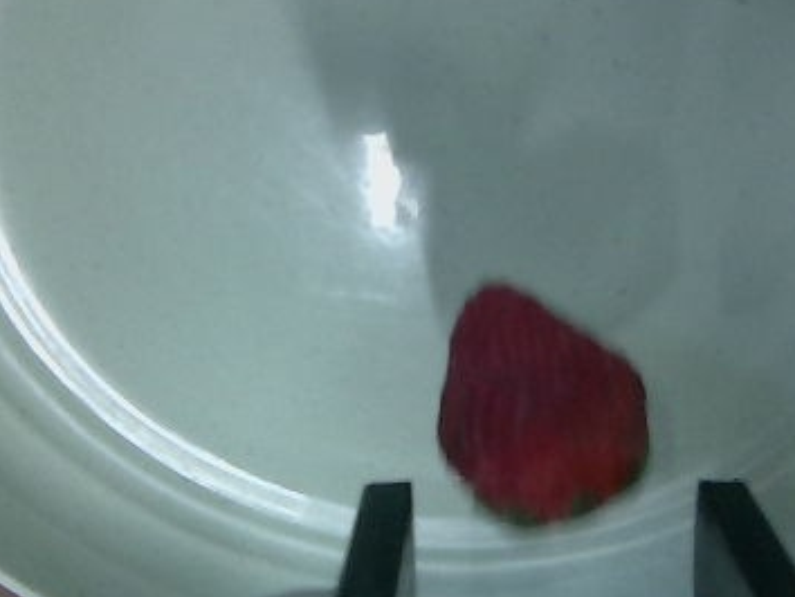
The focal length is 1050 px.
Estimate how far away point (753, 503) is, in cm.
13.8
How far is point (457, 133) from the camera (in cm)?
15.1
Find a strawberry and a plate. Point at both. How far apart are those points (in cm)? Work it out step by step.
Strawberry: pixel (542, 427), depth ≈ 15.2 cm
Plate: pixel (174, 72), depth ≈ 14.7 cm
Offset in the image plane ≈ 7.2 cm
Depth offset = 15.2 − 14.7 = 0.5 cm
Total distance = √(offset in the image plane² + depth offset²) = √(7.2² + 0.5²) = 7.2 cm
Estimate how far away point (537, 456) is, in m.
0.152
